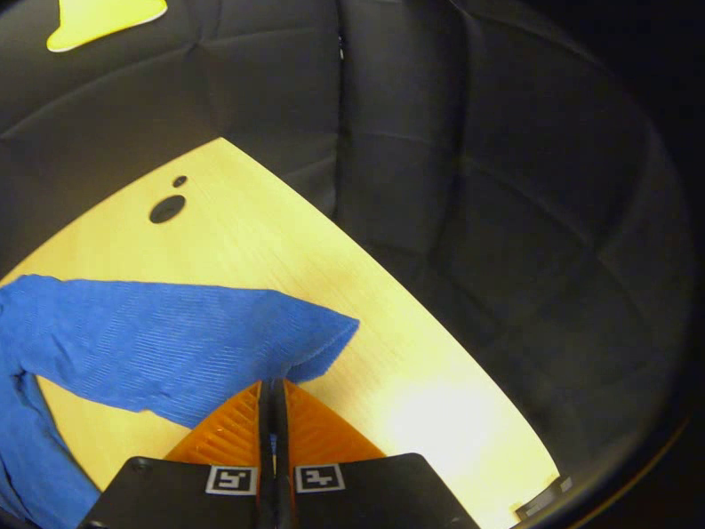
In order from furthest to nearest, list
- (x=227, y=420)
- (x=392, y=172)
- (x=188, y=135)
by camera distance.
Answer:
(x=392, y=172) → (x=188, y=135) → (x=227, y=420)

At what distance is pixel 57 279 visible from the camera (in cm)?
21.3

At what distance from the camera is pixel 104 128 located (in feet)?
0.763

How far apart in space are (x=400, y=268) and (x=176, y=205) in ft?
1.809

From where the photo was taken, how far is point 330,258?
0.256 metres

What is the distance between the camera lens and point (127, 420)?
0.464ft

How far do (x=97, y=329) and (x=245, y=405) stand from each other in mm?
217

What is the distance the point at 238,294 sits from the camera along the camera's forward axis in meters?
0.226

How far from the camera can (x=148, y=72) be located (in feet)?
0.711

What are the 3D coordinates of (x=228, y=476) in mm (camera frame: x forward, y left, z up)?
(51, 27, -65)

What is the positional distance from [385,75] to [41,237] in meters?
0.674

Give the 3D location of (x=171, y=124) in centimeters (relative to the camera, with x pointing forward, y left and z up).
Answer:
(31.3, 24.8, 24.6)

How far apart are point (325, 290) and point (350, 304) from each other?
0.025 metres

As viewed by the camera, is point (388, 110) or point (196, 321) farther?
point (388, 110)

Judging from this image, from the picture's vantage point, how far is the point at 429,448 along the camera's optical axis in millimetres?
159

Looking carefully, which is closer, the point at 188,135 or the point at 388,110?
the point at 188,135

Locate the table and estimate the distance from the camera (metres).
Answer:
[249, 232], 0.273 metres

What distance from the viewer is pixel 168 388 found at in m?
0.166
